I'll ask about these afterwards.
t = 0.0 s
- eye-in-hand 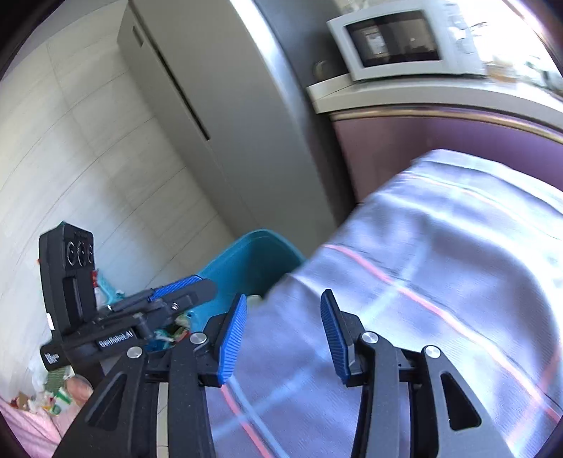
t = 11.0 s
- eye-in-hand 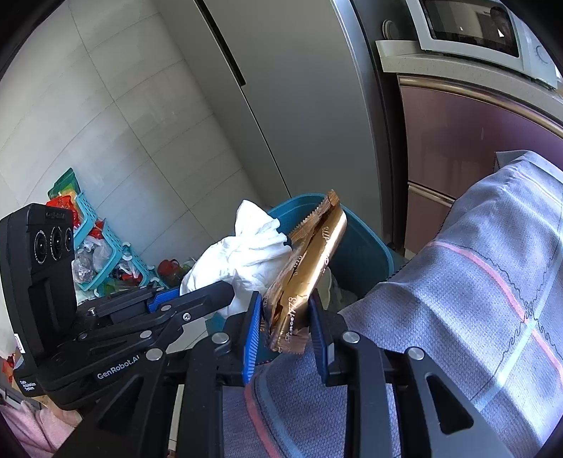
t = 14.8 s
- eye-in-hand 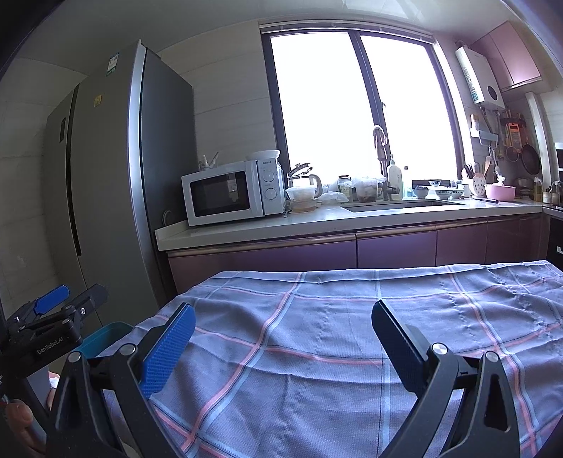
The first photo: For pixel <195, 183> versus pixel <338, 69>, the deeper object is pixel <195, 183>.
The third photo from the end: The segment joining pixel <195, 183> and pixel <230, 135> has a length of 66.2 centimeters.
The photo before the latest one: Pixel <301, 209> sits 30.0 centimeters from the camera.
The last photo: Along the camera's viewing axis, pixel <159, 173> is 84.1 centimeters out.
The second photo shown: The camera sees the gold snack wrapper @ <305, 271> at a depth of 11.1 centimeters.
